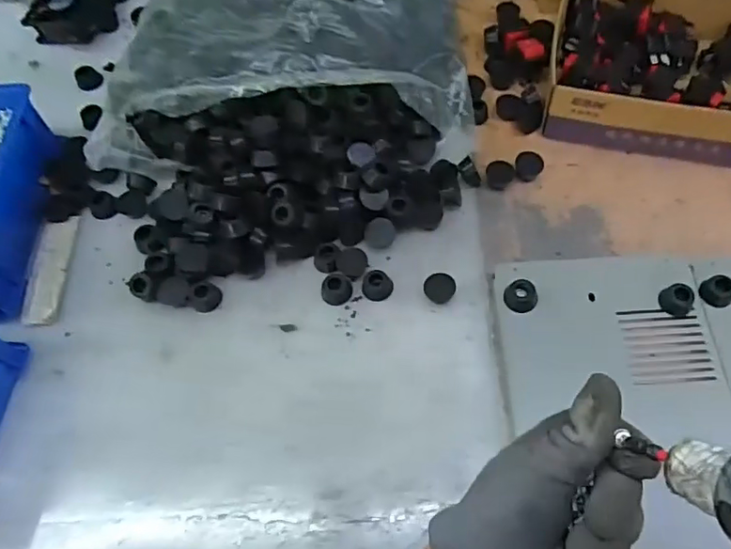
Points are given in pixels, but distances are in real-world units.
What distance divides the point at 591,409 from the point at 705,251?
0.854 ft

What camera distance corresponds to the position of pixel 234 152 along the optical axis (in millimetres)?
468

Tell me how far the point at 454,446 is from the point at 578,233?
8.23 inches

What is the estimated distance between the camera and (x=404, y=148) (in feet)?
1.619

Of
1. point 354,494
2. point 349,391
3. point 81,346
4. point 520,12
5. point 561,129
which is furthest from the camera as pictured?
point 520,12

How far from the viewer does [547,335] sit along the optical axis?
0.400 m

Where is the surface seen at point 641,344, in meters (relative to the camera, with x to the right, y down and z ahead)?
(0.205, 0.052, 0.391)

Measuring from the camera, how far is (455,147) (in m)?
0.500

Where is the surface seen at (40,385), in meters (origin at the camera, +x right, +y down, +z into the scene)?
(-0.242, 0.085, 0.438)

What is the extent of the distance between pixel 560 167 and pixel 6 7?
604 mm

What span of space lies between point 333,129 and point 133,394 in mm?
262

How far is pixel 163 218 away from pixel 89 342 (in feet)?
0.373

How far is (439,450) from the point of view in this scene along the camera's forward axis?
1.254 ft

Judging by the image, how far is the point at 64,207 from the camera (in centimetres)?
52.3

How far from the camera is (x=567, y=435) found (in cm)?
25.6

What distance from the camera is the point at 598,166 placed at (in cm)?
48.9

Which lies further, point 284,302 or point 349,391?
point 284,302

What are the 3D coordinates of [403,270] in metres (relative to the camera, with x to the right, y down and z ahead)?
(0.032, -0.003, 0.456)

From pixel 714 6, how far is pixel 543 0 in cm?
16.4

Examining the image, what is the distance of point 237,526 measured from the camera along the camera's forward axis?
372 millimetres

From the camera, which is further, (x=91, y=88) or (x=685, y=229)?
(x=91, y=88)

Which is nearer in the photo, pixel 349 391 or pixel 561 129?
pixel 349 391

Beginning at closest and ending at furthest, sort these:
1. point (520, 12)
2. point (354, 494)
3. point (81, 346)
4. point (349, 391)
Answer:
1. point (354, 494)
2. point (349, 391)
3. point (81, 346)
4. point (520, 12)
